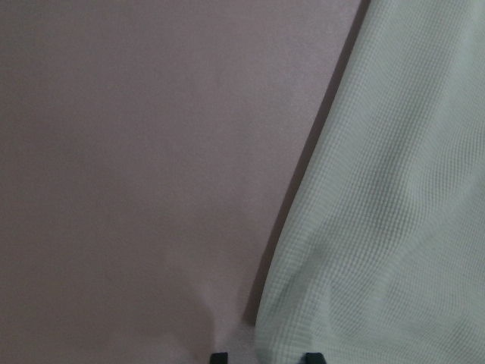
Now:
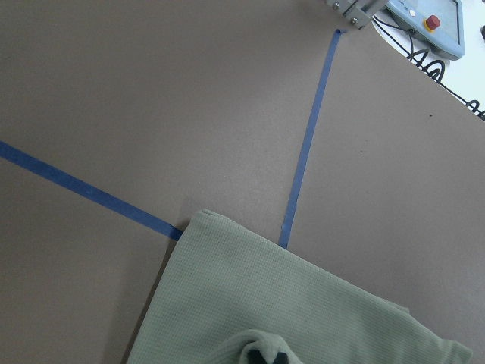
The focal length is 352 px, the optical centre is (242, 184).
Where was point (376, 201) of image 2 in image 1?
out of view
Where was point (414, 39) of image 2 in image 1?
out of view
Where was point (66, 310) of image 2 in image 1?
out of view
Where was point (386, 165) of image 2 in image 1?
out of view
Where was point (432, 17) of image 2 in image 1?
out of view
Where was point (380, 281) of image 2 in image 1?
out of view
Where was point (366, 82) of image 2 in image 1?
out of view
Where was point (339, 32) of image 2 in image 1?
out of view
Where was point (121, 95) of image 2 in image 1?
out of view
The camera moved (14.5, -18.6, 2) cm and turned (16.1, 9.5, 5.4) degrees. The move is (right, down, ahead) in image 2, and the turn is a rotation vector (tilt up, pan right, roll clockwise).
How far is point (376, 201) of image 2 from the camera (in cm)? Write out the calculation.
In image 1: out of view, so can't triangulate
Depth ~ 39.9 cm
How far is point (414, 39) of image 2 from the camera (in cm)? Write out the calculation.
In image 1: out of view, so can't triangulate
Depth ~ 77.2 cm
